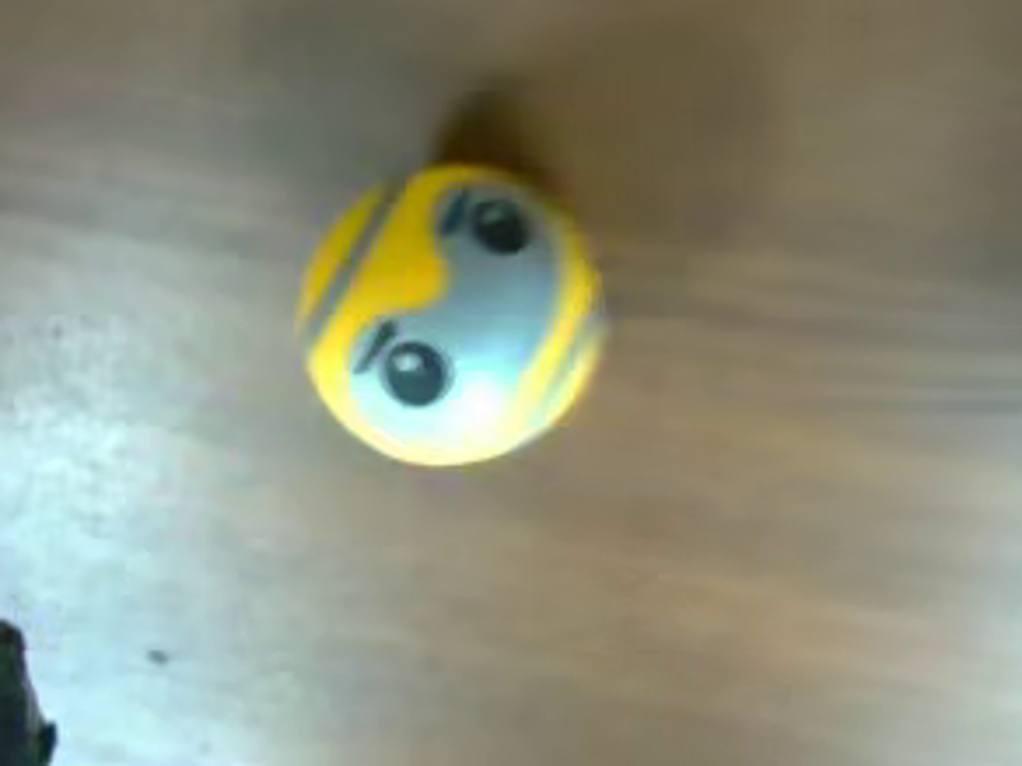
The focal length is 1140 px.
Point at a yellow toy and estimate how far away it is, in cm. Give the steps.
Location: (453, 309)
Endpoints: (343, 424), (556, 211)
Apparent size = √((556 − 343)² + (424 − 211)²) = 301 px
Physical size ≈ 6.0 cm
Distance = focal length × physical size / apparent size = 1140 × 6.0 / 301 = 22.7 cm
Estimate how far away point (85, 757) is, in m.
0.364
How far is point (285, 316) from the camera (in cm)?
28.0
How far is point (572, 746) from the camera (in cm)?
32.0
